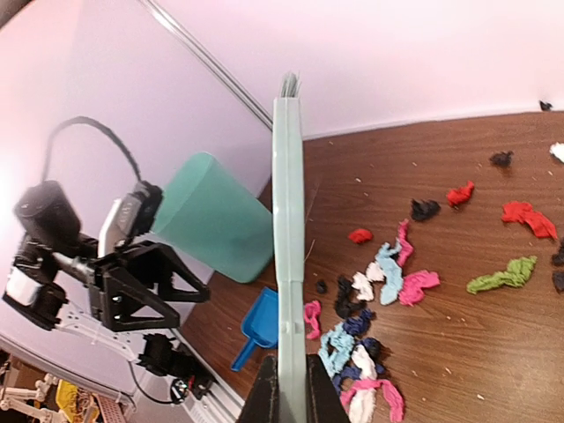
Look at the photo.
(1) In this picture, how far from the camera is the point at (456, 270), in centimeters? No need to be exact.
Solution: 39 centimeters
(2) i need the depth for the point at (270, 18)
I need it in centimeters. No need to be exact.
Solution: 63 centimeters
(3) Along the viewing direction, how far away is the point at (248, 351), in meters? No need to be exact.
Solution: 0.54 meters
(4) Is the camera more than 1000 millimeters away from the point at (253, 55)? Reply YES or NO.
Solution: NO
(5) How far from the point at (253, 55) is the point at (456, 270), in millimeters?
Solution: 741 millimeters
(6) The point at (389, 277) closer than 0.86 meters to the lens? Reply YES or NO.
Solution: YES
